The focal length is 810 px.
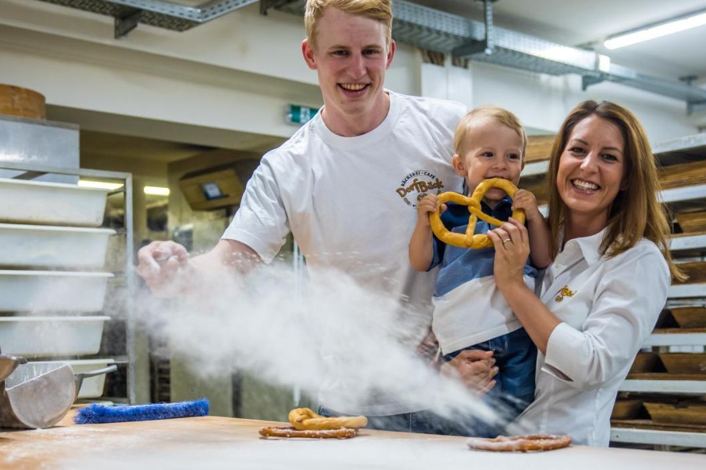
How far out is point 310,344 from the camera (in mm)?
2733

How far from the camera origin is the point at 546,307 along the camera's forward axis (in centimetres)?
202

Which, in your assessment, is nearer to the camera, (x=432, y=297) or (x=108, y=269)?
(x=432, y=297)

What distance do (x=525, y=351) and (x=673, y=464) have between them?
814 millimetres

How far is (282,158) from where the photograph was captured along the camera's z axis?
2.50m

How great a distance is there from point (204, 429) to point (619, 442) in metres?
3.06

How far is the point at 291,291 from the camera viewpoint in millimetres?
3034

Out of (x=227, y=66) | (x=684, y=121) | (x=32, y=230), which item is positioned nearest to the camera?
(x=32, y=230)

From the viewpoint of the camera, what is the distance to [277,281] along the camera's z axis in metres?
2.90

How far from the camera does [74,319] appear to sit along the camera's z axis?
4.70 meters

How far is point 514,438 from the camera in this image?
1610 millimetres

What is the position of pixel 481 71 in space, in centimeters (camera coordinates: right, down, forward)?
(134, -171, 848)

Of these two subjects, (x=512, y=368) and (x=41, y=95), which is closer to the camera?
(x=512, y=368)

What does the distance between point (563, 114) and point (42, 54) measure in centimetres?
571

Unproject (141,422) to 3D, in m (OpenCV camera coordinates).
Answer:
(-0.61, 0.54, 2.33)

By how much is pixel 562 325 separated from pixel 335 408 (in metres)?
0.75

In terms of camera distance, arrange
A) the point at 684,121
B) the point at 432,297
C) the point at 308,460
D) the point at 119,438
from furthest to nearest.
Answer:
the point at 684,121 > the point at 432,297 > the point at 119,438 > the point at 308,460

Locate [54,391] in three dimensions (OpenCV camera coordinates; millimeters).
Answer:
(-804, 422, 2185)

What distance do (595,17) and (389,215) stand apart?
6.55 m

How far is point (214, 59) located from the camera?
6507 mm

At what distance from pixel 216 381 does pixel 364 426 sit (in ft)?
23.1

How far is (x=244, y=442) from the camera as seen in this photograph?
68.5 inches
